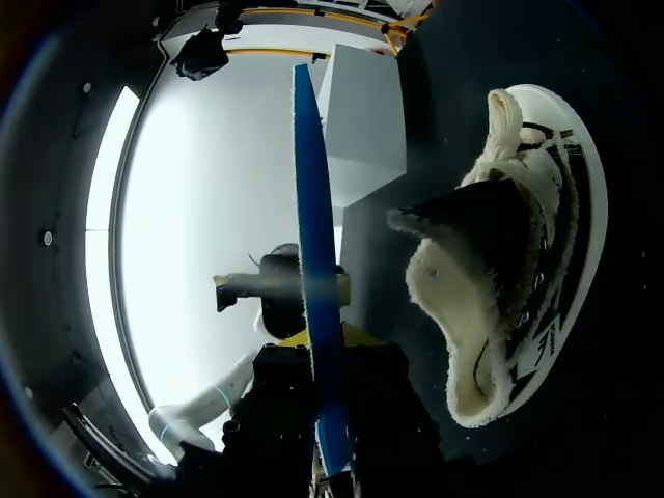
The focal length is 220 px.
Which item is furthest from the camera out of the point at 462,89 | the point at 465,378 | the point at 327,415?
the point at 462,89

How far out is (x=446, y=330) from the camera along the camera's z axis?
132mm

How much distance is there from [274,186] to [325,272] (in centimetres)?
149.9

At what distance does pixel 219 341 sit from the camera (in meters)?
1.415

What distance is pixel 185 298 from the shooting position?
4.528 feet

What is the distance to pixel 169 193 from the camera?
1.324 meters

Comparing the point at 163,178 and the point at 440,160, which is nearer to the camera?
the point at 440,160

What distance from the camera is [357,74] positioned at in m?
0.315

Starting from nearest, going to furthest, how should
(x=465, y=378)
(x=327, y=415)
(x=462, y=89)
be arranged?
(x=327, y=415), (x=465, y=378), (x=462, y=89)

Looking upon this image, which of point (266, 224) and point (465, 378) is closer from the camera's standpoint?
point (465, 378)

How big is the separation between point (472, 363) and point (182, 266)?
1770mm

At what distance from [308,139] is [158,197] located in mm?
1891

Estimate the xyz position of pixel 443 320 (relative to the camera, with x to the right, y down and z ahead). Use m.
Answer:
(0.075, 0.051, 0.131)

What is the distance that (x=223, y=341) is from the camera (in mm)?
1420

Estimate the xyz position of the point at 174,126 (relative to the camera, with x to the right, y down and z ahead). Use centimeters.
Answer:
(-134.0, -101.6, 127.6)

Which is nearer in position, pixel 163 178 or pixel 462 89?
pixel 462 89

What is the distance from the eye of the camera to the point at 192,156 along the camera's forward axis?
1333 millimetres

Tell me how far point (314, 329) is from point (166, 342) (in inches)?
80.23

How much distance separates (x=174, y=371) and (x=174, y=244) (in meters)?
1.127

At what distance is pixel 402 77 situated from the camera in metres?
0.328

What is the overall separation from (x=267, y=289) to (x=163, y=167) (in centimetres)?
181.0

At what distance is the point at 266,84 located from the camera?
135.7 centimetres

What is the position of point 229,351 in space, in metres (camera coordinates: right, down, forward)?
(-0.803, 0.812, 1.424)
